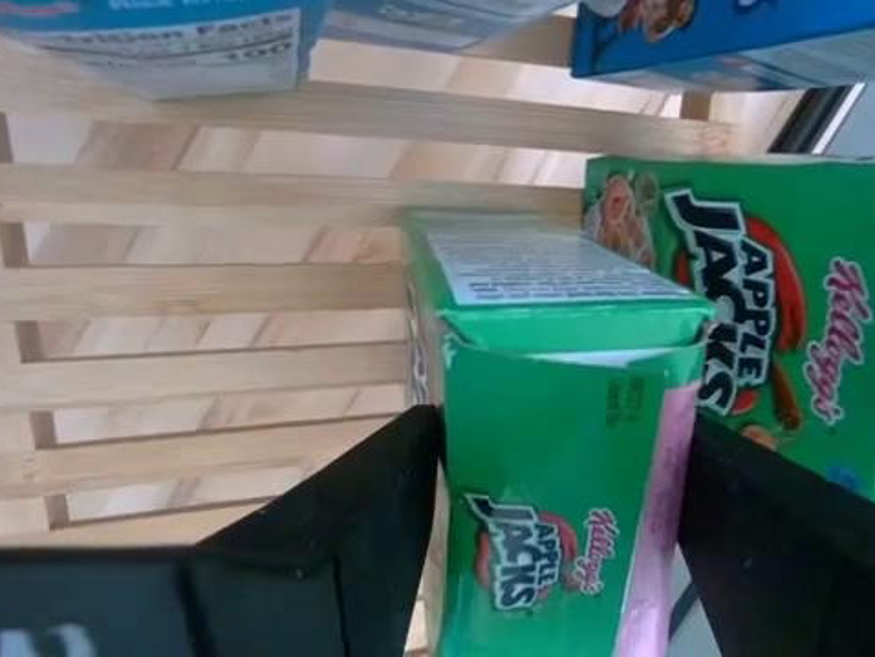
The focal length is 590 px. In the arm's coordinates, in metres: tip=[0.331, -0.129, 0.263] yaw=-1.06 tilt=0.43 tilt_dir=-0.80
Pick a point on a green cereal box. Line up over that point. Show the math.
Green cereal box: pixel (555, 339)
Going straight down, the gripper lands at: (549, 430)
Gap right in the picture ~ -0.010 m
Gap up in the picture ~ 0.023 m
Picture right, in the arm's axes = (cos(yaw), sin(yaw)) = (cos(-1.06), sin(-1.06)) = (0.489, -0.872)
Picture up, in the arm's axes = (-sin(yaw), cos(yaw)) = (0.872, 0.489)
Move = gap right * picture right + gap up * picture up = -0.010 * (0.489, -0.872) + 0.023 * (0.872, 0.489) = (0.015, 0.020) m
Target = tip + move = (0.331, -0.129) + (0.015, 0.020) = (0.346, -0.109) m
Distance to move = sqrt(0.015**2 + 0.020**2) = 0.025 m
Lined up to begin with (within 0.02 m)? 0.025 >= 0.02, so no
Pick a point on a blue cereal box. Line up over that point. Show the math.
Blue cereal box: pixel (705, 43)
Going straight down, the gripper lands at: (549, 430)
Gap right in the picture ~ 0.056 m
Gap up in the picture ~ 0.077 m
Picture right, in the arm's axes = (cos(yaw), sin(yaw)) = (cos(-1.06), sin(-1.06)) = (0.489, -0.872)
Picture up, in the arm's axes = (-sin(yaw), cos(yaw)) = (0.872, 0.489)
Move = gap right * picture right + gap up * picture up = 0.056 * (0.489, -0.872) + 0.077 * (0.872, 0.489) = (0.095, -0.011) m
Target = tip + move = (0.331, -0.129) + (0.095, -0.011) = (0.426, -0.140) m
Distance to move = sqrt(0.095**2 + (-0.011)**2) = 0.096 m
Lined up to begin with (within 0.02 m)? 0.096 >= 0.02, so no
